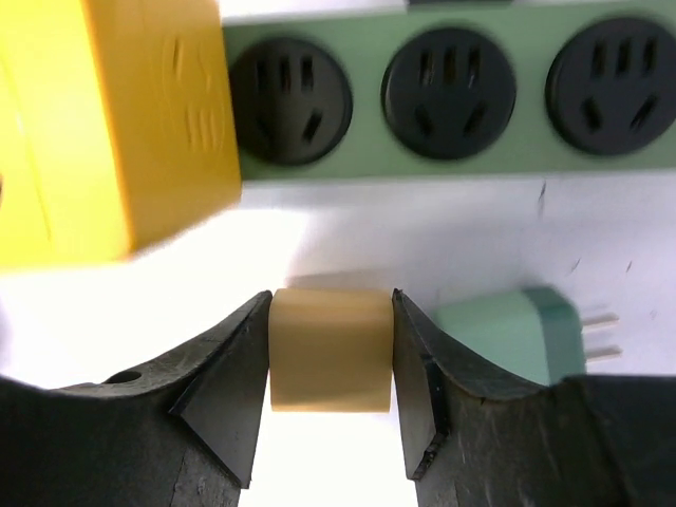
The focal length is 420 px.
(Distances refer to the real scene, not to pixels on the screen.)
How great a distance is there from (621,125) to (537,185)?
1.48 inches

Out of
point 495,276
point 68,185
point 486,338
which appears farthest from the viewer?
point 495,276

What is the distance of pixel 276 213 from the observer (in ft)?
0.506

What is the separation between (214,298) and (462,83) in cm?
11.8

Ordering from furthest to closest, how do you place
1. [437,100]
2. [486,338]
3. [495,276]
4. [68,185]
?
[495,276] → [486,338] → [437,100] → [68,185]

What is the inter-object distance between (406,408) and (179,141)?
85 millimetres

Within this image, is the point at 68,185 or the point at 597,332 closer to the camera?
the point at 68,185

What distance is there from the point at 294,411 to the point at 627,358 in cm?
13.1

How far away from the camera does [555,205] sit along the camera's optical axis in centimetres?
14.7

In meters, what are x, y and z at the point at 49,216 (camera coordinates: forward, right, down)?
(0.064, -0.046, -0.005)

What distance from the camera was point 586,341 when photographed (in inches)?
6.33

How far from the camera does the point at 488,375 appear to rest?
77 mm

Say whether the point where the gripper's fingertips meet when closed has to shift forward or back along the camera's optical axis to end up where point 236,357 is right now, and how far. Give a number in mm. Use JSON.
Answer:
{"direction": "back", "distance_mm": 51}

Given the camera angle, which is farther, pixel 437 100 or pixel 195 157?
pixel 437 100

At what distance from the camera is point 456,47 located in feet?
0.352

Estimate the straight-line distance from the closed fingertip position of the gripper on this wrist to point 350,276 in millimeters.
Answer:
15

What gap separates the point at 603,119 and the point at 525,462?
10.1 centimetres

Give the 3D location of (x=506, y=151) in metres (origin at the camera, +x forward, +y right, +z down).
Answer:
(0.116, 0.045, -0.028)

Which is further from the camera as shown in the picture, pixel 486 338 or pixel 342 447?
pixel 342 447

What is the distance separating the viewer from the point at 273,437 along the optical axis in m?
0.182

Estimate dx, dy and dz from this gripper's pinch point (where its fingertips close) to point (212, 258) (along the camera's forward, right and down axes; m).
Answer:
(0.011, -0.046, -0.016)

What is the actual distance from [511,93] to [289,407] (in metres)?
0.118

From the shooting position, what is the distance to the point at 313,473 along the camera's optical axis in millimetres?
186

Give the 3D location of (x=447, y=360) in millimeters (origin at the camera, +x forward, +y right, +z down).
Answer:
(86, 21, 23)

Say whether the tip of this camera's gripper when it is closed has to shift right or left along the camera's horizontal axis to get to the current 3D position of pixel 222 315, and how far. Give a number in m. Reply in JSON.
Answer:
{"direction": "left", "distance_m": 0.045}

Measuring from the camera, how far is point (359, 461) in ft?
0.598

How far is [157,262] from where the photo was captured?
0.533ft
